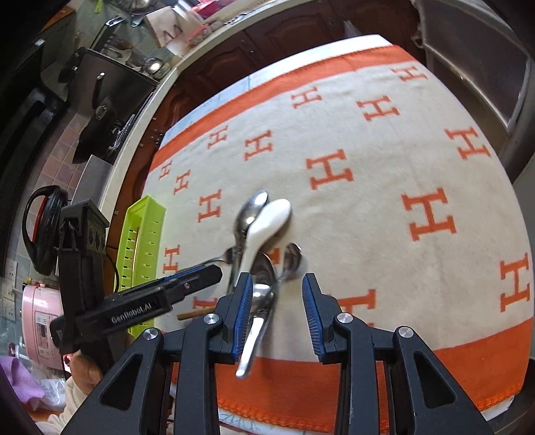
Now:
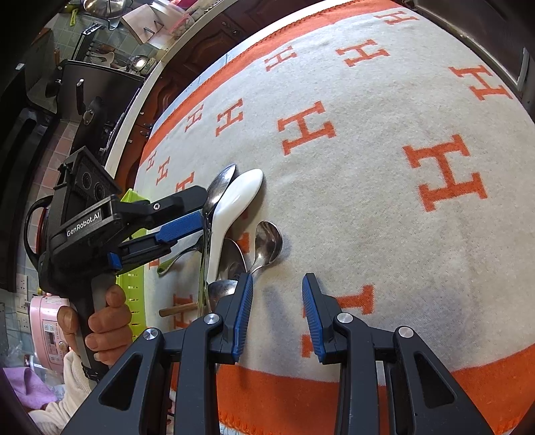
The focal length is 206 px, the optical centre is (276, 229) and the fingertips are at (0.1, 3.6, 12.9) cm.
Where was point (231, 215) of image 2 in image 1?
[265, 234]
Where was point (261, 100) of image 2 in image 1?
[290, 137]
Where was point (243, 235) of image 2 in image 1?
[274, 250]
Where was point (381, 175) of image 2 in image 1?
[384, 214]
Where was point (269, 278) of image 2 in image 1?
[293, 284]
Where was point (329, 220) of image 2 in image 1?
[345, 243]
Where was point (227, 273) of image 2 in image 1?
[255, 279]
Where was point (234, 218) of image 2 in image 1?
[267, 237]
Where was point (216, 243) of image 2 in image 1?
[249, 255]
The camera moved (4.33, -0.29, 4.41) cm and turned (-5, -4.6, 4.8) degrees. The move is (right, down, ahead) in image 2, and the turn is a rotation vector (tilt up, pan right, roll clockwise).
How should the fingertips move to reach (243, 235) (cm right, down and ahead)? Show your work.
Match in image 1: (274, 250)
Lens distortion: small
With the camera's turn undone = (274, 250) rotated by (5, 4.6, -4.8) degrees = (292, 231)
Disparity in x = 292 - 243 = 49 px
Pixels from centre = 292 - 276 = 16 px
Depth = (focal length * move right - pixels from centre * move ahead) / disparity = (206 * 4.33 - 16 * 4.41) / 49 = (891.98 - 70.56) / 49 = 821.42 / 49 = 16.8 cm
Right of the camera = (x - centre x) * depth / focal length = (243 - 276) * 16.8 / 206 = -2.7 cm
Down from the camera = (y - centre y) * depth / focal length = (235 - 229) * 16.8 / 206 = 0.5 cm
From the fingertips = (right, down, depth) - fingertips = (-2.7, 0.5, 16.8) - (0.1, 3.6, 12.9) = (-2.8, -3.1, 3.9) cm
Between the fingers? no
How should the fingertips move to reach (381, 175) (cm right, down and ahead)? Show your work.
Match in image 1: (384, 214)
Lens distortion: too large to triangulate
Depth by eye ≈ 11.2 cm
Right of the camera ≈ 6.4 cm
Down from the camera ≈ -3.3 cm
From the fingertips = (right, down, depth) - fingertips = (6.4, -3.3, 11.2) - (0.1, 3.6, 12.9) = (6.3, -6.9, -1.7) cm
Between the fingers? no
